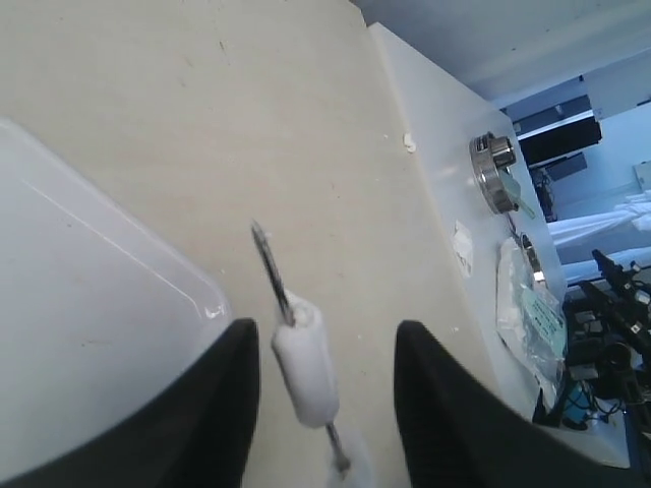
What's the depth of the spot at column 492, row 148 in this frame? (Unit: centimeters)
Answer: 115.7 cm.
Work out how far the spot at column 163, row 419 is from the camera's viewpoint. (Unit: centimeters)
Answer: 7.5 cm.
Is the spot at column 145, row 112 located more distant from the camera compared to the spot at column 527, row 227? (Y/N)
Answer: N.
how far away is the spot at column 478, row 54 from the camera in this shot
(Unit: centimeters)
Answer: 135.6 cm.
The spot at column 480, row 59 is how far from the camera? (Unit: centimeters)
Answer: 138.9 cm.
